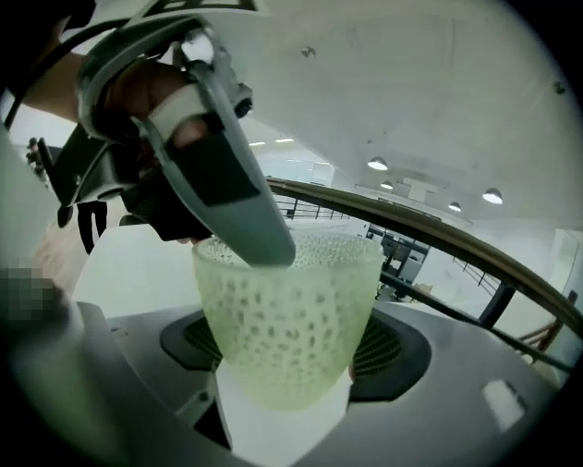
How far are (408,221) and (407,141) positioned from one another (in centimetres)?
463.5

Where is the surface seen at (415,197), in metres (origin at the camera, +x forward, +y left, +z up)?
(4.423, -4.962, 1.423)

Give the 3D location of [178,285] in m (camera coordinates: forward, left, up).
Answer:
(0.240, 0.238, -0.111)

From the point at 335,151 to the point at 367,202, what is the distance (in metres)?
4.175

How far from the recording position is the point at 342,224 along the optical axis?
19.599 ft

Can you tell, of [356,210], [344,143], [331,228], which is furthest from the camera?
[331,228]

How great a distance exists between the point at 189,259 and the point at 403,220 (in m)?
0.606

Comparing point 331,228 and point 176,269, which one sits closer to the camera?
point 176,269

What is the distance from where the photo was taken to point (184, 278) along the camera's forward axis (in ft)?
0.854

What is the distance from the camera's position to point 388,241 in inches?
234.84

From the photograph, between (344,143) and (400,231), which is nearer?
(400,231)

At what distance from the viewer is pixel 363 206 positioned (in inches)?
16.22

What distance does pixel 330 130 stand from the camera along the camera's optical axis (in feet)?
9.881

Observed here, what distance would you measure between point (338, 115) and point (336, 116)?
0.059 m

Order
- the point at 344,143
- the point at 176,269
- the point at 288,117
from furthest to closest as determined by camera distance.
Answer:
the point at 344,143 > the point at 288,117 > the point at 176,269

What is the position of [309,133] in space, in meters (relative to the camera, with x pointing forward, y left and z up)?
(2.873, -0.441, 2.366)

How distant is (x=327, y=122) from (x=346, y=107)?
579 millimetres

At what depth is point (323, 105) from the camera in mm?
2354

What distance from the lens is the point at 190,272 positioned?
28.6 centimetres

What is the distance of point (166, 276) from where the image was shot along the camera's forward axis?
245 mm

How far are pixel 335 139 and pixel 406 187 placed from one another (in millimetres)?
3630

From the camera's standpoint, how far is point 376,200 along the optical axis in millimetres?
394

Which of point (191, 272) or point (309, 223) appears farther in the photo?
point (309, 223)
